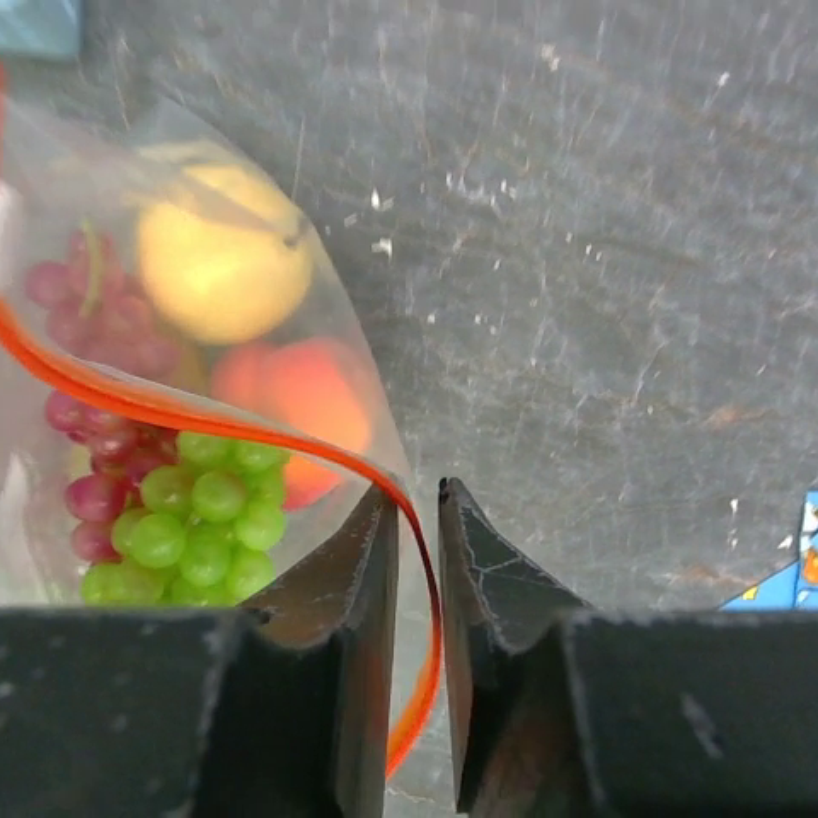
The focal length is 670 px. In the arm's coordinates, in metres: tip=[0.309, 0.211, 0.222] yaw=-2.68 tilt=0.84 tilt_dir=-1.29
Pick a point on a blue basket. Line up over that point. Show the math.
Blue basket: pixel (11, 26)
Going straight down, the gripper lands at: (341, 415)
Offset right in the image ≈ -0.146 m
Offset up in the image ≈ 0.174 m
Image right, in the arm's axes = (cos(yaw), sin(yaw)) = (cos(-2.68), sin(-2.68)) = (-0.895, -0.445)
Image up, in the arm's axes = (-sin(yaw), cos(yaw)) = (0.445, -0.895)
Move = offset right * image right + offset up * image up = -0.146 * (-0.895, -0.445) + 0.174 * (0.445, -0.895) = (0.208, -0.091) m
Target = tip + move = (0.309, 0.211) + (0.208, -0.091) = (0.517, 0.120) m
Distance to move = sqrt(0.208^2 + (-0.091)^2) = 0.227 m
Lined up before the move (within 0.02 m)? 0.227 >= 0.02, so no
